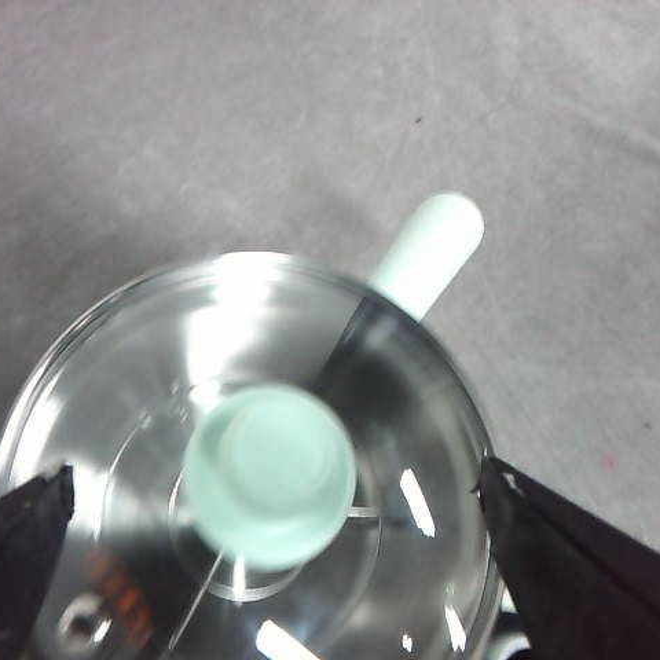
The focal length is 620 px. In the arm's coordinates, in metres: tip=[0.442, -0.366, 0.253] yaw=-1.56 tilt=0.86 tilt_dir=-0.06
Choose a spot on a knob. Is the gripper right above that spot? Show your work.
Knob: pixel (270, 475)
Where the gripper would land: (267, 525)
Gap right in the picture ≈ -0.001 m
Gap up in the picture ≈ 0.010 m
Picture right, in the arm's axes = (cos(yaw), sin(yaw)) = (cos(-1.56), sin(-1.56)) = (0.011, -1.000)
Picture up, in the arm's axes = (-sin(yaw), cos(yaw)) = (1.000, 0.011)
Move = gap right × picture right + gap up × picture up = -0.001 × (0.011, -1.000) + 0.010 × (1.000, 0.011) = (0.010, 0.001) m
New position = tip + move = (0.442, -0.366) + (0.010, 0.001) = (0.452, -0.365) m
Distance to move = √(0.010² + 0.001²) = 0.010 m
Lined up (within 0.02 m)? 0.010 < 0.02, so yes
